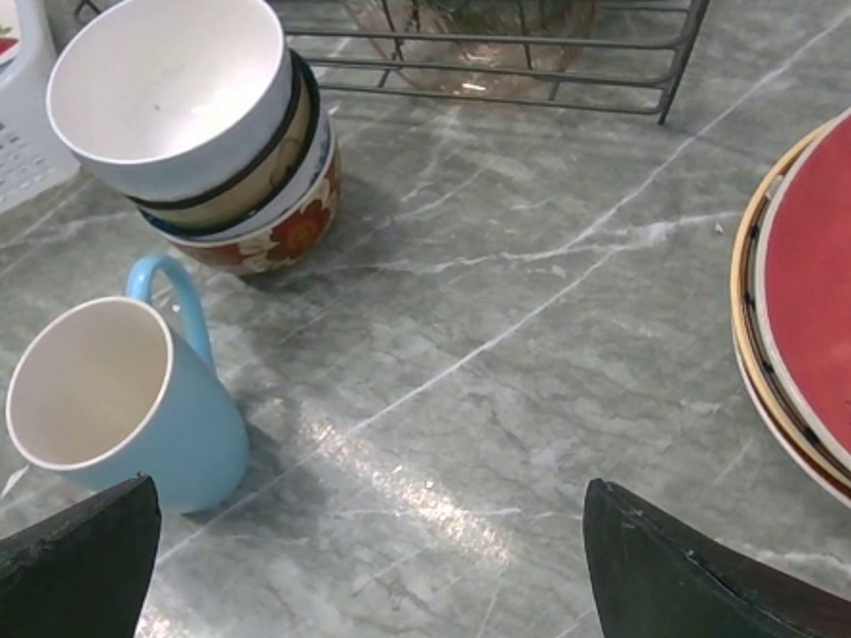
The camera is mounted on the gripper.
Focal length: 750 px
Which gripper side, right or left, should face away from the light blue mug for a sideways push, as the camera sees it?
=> Right
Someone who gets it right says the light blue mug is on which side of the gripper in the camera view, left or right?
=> Left
